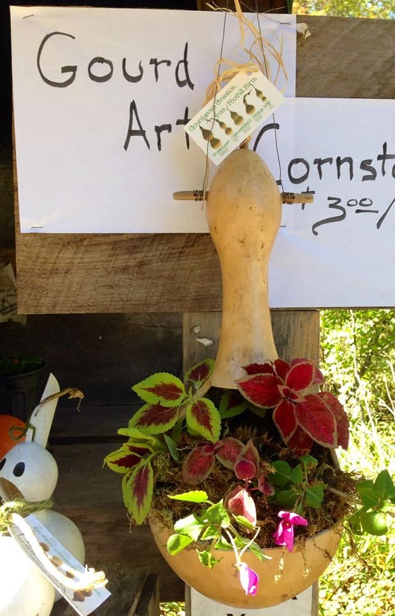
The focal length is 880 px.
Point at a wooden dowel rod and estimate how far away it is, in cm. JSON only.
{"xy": [283, 197], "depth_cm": 85.1}
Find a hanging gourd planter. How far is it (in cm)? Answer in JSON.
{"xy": [240, 430], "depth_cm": 82.5}
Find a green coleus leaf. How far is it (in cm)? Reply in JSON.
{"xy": [139, 491], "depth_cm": 77.7}
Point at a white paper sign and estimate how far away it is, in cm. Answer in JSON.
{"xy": [118, 112], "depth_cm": 88.9}
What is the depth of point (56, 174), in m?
0.896
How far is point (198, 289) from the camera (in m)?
0.923
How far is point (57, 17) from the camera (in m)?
0.881
